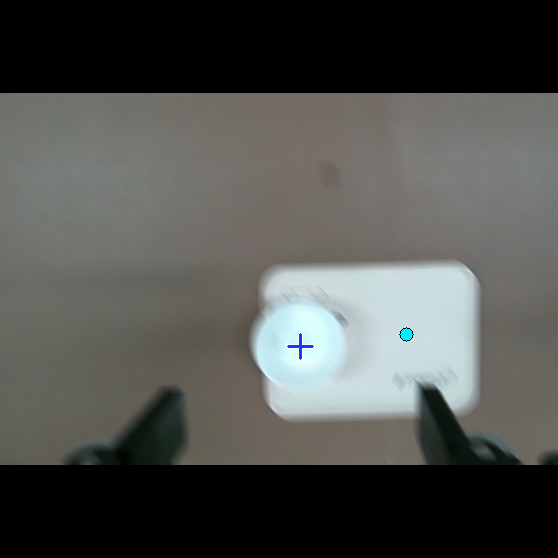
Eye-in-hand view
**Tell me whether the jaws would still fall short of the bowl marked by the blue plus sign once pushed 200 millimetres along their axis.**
yes

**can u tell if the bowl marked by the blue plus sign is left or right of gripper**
left

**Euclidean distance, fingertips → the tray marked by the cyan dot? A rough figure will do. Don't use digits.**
four hundred thirty millimetres

